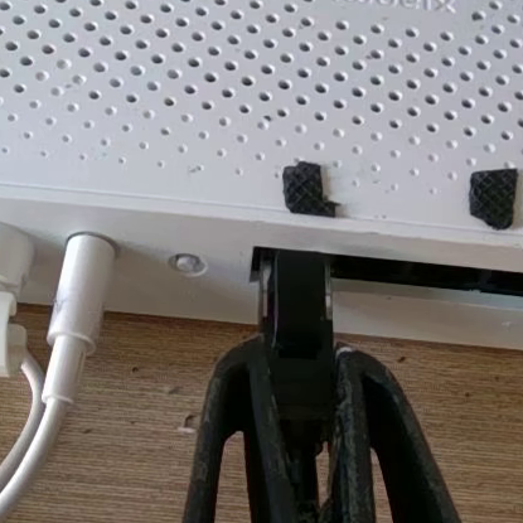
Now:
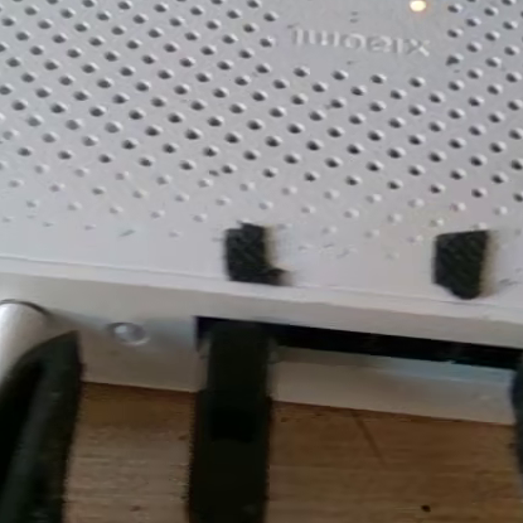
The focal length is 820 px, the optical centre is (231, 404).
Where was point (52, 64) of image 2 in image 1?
[111, 15]
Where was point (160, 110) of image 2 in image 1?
[216, 58]
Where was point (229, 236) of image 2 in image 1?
[288, 172]
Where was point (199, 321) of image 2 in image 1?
[256, 252]
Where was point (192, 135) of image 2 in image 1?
[247, 82]
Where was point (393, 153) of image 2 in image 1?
[430, 99]
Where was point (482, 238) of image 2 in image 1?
[512, 176]
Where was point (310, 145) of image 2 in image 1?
[355, 92]
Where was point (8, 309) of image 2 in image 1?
[82, 240]
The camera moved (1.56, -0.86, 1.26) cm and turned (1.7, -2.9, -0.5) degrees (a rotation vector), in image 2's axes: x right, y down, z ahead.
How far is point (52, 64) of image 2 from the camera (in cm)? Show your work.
Same point in image 1: (111, 15)
Lens distortion: small
Corrected for the turn = (111, 15) rotated by (-1.7, 2.9, 0.5) degrees = (158, 46)
Shift in x = 158 - 52 = 106 px
Pixels from centre = 158 - 231 = -73 px
Depth = (focal length * move right - pixels from centre * move ahead) / shift = (820 * 1.56 - (-73) * 1.26) / 106 = (1279.2 - (-91.98)) / 106 = 1371.18 / 106 = 12.9 cm
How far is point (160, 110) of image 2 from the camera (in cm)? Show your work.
Same point in image 1: (216, 58)
Lens distortion: small
Corrected for the turn = (216, 58) rotated by (-1.7, 2.9, 0.5) degrees = (260, 86)
Shift in x = 260 - 160 = 100 px
Pixels from centre = 260 - 231 = 29 px
Depth = (focal length * move right - pixels from centre * move ahead) / shift = (820 * 1.56 - 29 * 1.26) / 100 = (1279.2 - 36.54) / 100 = 1242.66 / 100 = 12.4 cm
